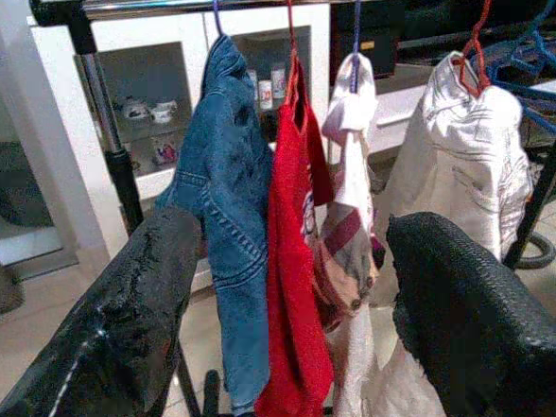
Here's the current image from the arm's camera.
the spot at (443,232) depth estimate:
8.2 cm
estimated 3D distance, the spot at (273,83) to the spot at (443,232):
106.3 cm
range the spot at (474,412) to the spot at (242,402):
35.0 cm
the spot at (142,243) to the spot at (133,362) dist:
2.2 cm
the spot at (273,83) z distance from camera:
108.1 cm
